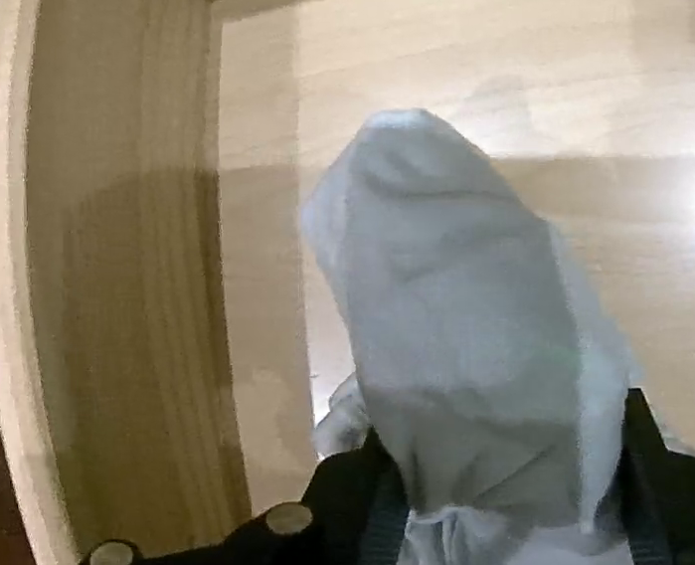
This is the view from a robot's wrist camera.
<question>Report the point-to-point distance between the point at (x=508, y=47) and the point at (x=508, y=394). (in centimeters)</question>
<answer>Measured point to point, the point at (x=508, y=47) and the point at (x=508, y=394) are 8.9 cm apart.</answer>
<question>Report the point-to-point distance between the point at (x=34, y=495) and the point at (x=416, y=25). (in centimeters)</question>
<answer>Measured point to point, the point at (x=34, y=495) and the point at (x=416, y=25) are 14.5 cm apart.</answer>
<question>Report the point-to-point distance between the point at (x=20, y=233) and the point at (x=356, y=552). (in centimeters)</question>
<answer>Measured point to point, the point at (x=20, y=233) and the point at (x=356, y=552) are 9.6 cm apart.</answer>
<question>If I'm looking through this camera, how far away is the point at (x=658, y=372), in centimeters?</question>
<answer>Looking through the camera, the point at (x=658, y=372) is about 14.0 cm away.</answer>
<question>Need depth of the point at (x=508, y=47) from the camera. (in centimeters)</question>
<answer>In this image, the depth of the point at (x=508, y=47) is roughly 13.9 cm.</answer>
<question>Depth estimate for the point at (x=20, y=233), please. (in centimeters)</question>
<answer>Relative to the camera, the point at (x=20, y=233) sits at a depth of 12.0 cm.</answer>
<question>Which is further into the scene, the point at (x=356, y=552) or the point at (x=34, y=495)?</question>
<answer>From the camera's viewpoint, the farther of the point at (x=356, y=552) and the point at (x=34, y=495) is the point at (x=34, y=495).</answer>
